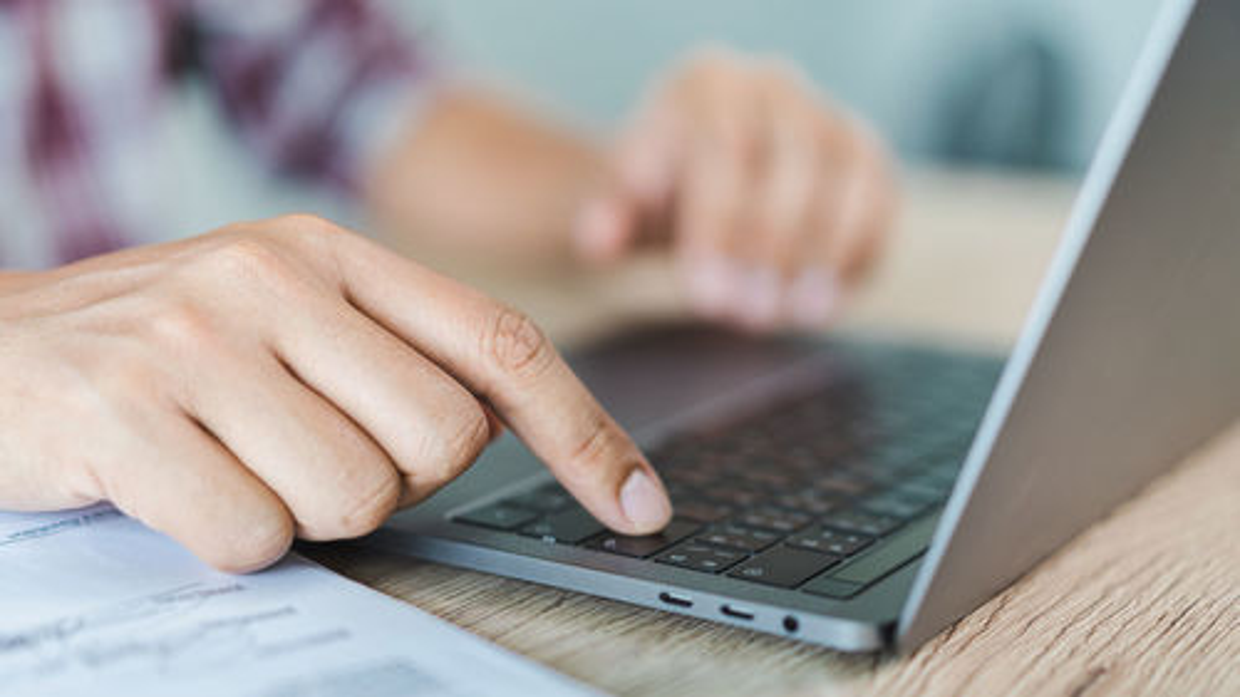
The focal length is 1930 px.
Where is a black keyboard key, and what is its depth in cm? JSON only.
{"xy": [784, 566], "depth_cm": 42.5}
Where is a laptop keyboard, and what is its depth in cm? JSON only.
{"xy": [797, 482], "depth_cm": 50.9}
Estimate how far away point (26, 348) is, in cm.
43.0
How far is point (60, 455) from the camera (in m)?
0.423
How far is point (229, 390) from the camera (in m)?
0.418
